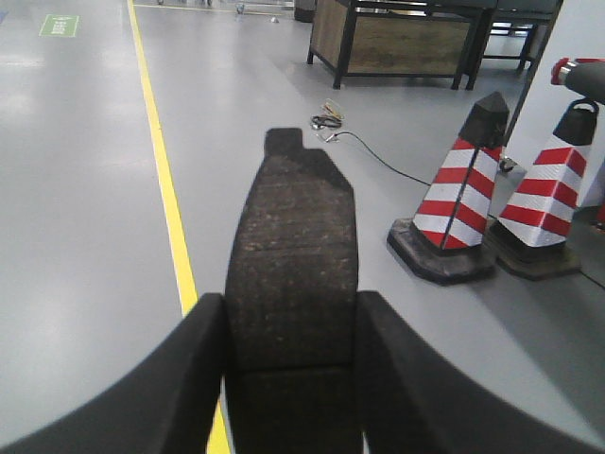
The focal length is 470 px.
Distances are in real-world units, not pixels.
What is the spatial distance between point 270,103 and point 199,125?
2.037ft

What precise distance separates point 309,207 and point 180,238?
66.95 inches

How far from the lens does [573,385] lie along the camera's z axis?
1.406m

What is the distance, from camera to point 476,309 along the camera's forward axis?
1640 millimetres

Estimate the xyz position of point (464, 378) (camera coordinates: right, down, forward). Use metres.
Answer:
(0.031, 0.031, 0.085)

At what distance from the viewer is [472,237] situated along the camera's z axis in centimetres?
176.4

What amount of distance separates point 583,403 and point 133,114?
2.465 metres

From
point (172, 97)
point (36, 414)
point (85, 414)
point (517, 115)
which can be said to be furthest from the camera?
point (172, 97)

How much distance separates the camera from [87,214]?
1842mm

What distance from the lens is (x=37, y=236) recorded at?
169.8 cm

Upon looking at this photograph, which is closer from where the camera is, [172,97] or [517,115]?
[517,115]

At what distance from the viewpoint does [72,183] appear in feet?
6.630

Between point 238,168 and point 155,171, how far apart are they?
39.3 cm

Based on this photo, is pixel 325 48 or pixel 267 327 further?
pixel 325 48

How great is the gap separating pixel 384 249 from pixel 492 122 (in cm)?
63.2

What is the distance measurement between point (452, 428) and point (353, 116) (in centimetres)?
309.2

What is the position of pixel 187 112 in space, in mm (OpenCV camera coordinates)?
(-622, -575, 2824)

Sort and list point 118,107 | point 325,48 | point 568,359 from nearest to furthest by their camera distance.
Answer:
point 568,359
point 118,107
point 325,48

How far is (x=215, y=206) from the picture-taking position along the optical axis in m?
1.990

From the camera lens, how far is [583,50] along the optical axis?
2.067 m

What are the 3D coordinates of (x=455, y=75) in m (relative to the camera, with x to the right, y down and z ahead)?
(1.338, -1.072, 3.800)

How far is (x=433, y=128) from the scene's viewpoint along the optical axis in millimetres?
3066

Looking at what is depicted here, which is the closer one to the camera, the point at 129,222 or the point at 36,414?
the point at 36,414
